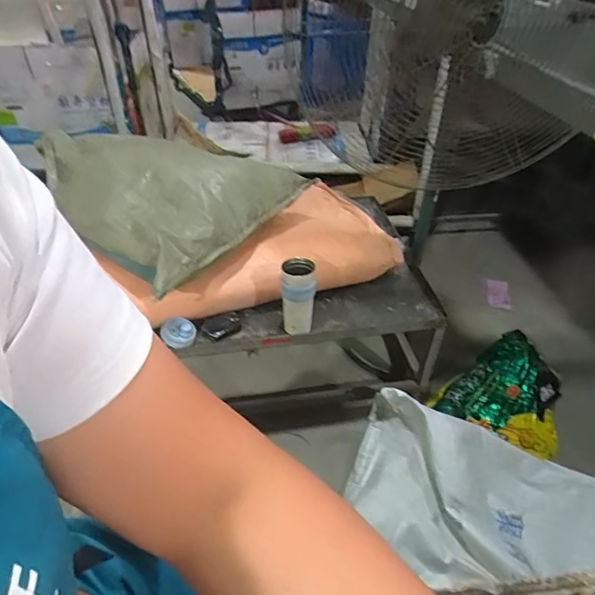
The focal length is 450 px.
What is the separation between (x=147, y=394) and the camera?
0.231 meters

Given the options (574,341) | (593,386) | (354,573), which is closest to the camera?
(354,573)

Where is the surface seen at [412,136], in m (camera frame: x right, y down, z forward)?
(0.577, -0.804, 2.251)

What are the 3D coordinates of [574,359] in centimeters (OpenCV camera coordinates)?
(96.6, 21.5, 156.7)

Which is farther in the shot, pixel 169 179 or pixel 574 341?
pixel 574 341

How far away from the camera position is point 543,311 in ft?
5.848

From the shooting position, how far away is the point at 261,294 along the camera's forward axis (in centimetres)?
122.3

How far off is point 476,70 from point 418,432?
2.960 feet

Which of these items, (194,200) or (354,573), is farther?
(194,200)

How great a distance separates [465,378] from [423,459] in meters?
0.323

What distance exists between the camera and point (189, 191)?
3.715 ft

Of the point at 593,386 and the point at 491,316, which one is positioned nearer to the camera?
the point at 593,386

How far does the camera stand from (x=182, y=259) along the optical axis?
1.061 meters

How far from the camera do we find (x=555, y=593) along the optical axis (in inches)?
11.20

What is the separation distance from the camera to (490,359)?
1419mm

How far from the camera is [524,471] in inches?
47.59

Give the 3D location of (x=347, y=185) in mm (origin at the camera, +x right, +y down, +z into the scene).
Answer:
(253, -575, 2301)

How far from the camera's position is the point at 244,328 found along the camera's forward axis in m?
1.187

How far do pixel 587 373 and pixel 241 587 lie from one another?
1630 millimetres

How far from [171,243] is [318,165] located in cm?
166.1

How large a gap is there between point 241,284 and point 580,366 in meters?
1.209

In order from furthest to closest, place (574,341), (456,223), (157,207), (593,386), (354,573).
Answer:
1. (456,223)
2. (574,341)
3. (593,386)
4. (157,207)
5. (354,573)

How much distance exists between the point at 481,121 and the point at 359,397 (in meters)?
1.200
